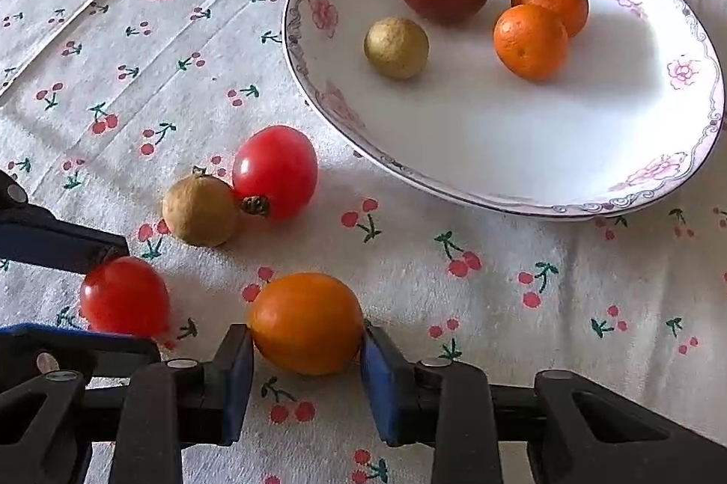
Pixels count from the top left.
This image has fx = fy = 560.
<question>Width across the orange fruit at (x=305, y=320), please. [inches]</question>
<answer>1.3 in.</answer>
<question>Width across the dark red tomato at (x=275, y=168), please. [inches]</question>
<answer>1.1 in.</answer>
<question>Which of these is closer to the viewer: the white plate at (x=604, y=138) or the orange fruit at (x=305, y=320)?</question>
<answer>The orange fruit.</answer>
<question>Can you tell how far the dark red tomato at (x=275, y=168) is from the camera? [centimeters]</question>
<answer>18.5 cm.</answer>
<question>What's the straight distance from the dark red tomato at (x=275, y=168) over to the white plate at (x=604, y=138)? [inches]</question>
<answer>5.0 in.</answer>
